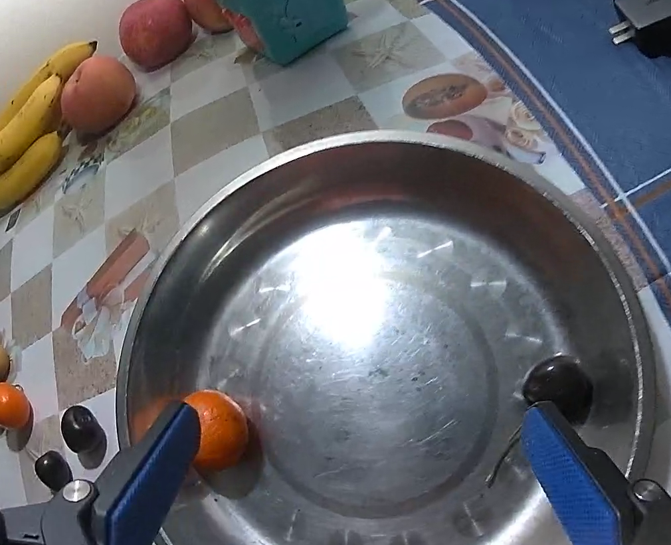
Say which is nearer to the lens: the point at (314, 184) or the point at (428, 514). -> The point at (428, 514)
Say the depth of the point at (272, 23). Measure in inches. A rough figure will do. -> 10 in
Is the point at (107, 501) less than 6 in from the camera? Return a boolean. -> True
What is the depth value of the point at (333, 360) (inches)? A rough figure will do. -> 7 in
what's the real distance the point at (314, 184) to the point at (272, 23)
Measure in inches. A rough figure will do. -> 6 in
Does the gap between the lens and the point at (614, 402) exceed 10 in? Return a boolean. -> False
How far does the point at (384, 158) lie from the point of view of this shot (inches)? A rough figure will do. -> 8 in
